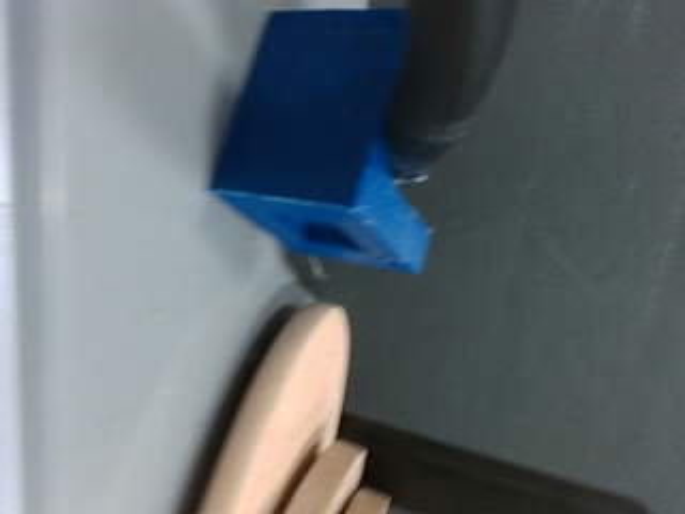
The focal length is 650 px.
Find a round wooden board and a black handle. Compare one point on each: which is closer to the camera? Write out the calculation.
Round wooden board: pixel (290, 418), depth ≈ 20.1 cm
Black handle: pixel (450, 76), depth ≈ 10.0 cm
Compare the depths: 10.0 < 20.1
Closer to the camera: black handle
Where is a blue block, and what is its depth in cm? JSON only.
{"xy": [322, 140], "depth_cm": 14.3}
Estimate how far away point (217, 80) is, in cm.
14.6
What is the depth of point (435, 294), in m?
0.42
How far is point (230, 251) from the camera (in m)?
0.17
